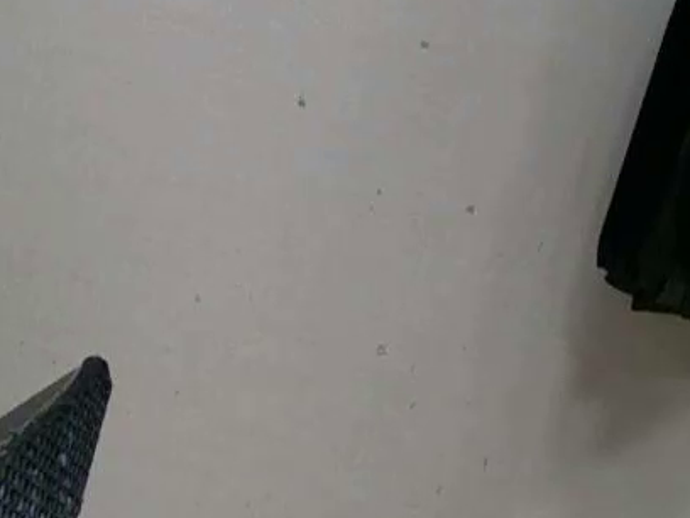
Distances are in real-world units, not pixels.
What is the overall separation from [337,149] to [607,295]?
0.483ft

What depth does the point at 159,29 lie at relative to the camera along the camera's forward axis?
382 millimetres

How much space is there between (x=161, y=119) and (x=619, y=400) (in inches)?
10.01

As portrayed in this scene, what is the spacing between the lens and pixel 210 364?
42.0 centimetres

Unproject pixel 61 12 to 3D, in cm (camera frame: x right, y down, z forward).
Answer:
(-12.8, -8.3, 38.0)

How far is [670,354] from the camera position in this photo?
0.420m

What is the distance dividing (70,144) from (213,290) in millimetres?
85

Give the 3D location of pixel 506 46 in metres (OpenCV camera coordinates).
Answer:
(0.075, -0.073, 0.382)

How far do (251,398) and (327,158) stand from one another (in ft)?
0.335

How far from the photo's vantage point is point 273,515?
44.0 centimetres

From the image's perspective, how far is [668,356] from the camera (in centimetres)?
42.1

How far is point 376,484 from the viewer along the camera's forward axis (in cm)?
43.5

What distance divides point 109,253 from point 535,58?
0.708ft

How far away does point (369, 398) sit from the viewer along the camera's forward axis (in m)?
0.424

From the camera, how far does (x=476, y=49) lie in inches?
15.08

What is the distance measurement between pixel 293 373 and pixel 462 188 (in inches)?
4.34

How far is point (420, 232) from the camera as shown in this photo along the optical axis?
403 millimetres

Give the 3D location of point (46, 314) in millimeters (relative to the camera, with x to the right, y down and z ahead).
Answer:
(-148, 21, 414)
